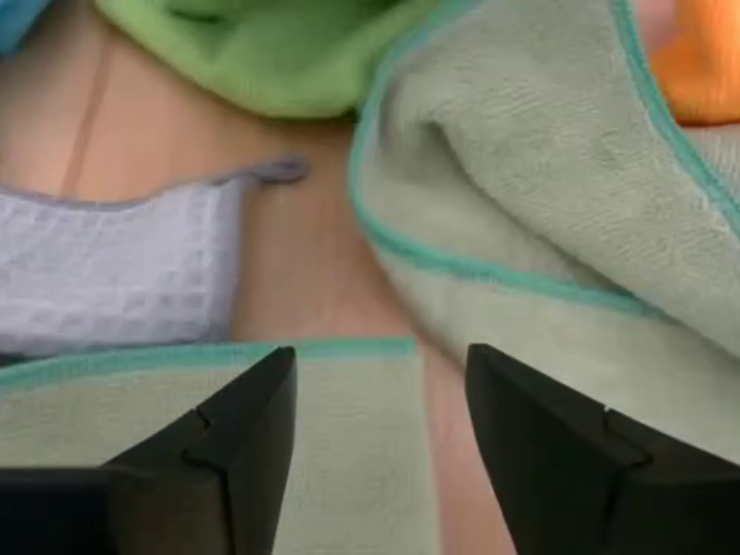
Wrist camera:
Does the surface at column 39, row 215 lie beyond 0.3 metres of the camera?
No.
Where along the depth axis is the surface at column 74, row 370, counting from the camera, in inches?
4.7 inches.
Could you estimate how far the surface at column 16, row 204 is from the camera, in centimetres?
About 14.7 centimetres from the camera.
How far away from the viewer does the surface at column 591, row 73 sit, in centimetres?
About 16.0 centimetres from the camera.
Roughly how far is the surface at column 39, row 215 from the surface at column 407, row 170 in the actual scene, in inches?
Looks like 4.6 inches.
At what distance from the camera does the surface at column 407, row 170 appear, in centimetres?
Somewhere near 16.2 centimetres.
